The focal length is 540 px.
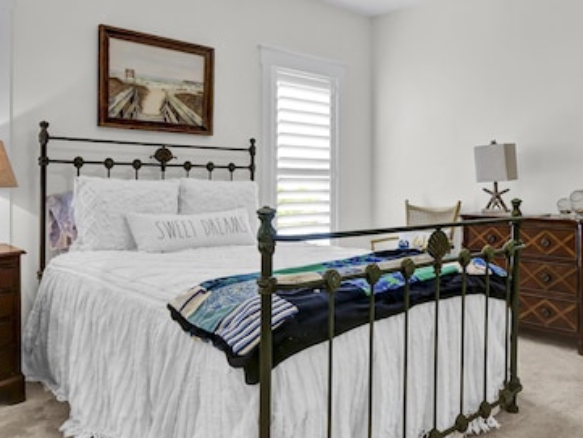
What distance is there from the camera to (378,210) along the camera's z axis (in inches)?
214

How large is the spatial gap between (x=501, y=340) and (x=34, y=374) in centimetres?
254

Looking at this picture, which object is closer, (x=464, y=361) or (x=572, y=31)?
(x=464, y=361)

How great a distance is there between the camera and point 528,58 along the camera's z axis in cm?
423

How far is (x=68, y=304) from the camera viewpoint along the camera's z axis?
280cm

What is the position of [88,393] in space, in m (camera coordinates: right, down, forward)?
(-0.90, 0.77, 2.51)

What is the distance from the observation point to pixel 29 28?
331 cm

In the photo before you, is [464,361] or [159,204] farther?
[159,204]

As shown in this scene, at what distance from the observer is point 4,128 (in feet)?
10.6

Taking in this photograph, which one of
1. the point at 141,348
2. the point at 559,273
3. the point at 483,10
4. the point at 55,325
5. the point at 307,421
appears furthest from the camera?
the point at 483,10

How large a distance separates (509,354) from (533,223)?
146 cm

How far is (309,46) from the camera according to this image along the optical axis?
4.86 m

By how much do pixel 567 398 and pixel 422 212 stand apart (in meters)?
2.20

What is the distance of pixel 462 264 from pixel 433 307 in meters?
0.23

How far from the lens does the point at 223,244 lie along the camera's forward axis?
11.1ft

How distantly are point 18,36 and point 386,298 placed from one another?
2708 mm

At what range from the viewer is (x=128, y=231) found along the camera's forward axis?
3259 mm

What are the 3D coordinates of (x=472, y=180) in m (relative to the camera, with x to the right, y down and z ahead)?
(1.58, -0.34, 4.64)

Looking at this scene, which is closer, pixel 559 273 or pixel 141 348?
pixel 141 348

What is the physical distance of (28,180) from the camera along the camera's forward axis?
11.1 feet

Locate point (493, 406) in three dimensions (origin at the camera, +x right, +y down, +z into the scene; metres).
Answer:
(0.93, 0.86, 2.50)

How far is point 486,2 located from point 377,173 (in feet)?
6.16

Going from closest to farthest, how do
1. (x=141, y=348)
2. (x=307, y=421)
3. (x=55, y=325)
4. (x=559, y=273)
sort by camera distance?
(x=307, y=421)
(x=141, y=348)
(x=55, y=325)
(x=559, y=273)
